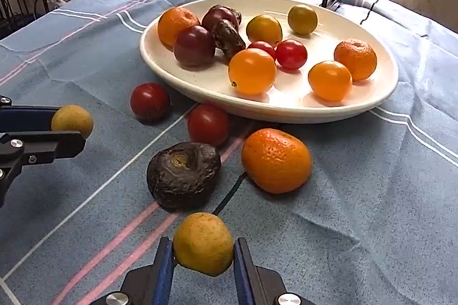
If a divider were set up midway between the orange fruit at (276,160) and the dark wrinkled fruit at (182,174), which compartment would the orange fruit at (276,160) end up in, from the camera's view: left or right?
Answer:
right
If someone named the wrong side of the orange fruit at (276,160) for the dark wrinkled fruit at (182,174) from the camera's view, which side would a correction say: right or left?
Answer:
left
